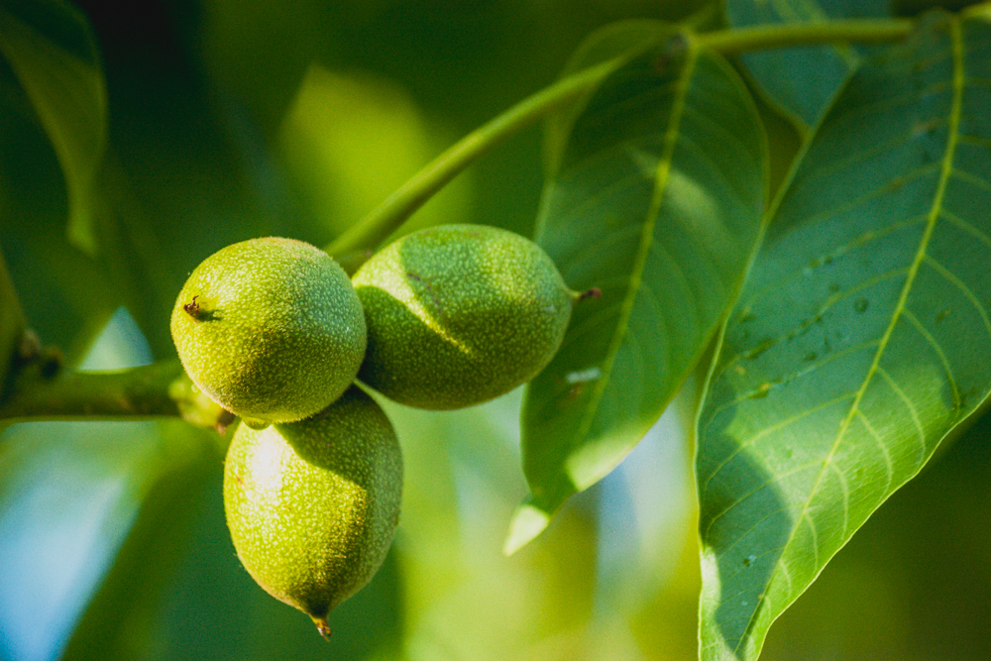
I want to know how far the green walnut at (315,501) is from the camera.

Roughly 19.8 centimeters

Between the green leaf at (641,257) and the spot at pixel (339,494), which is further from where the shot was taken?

The green leaf at (641,257)

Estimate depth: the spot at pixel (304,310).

Roughly 18.9 centimeters

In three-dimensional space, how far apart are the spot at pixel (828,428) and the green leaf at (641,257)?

Roughly 5.9 centimeters

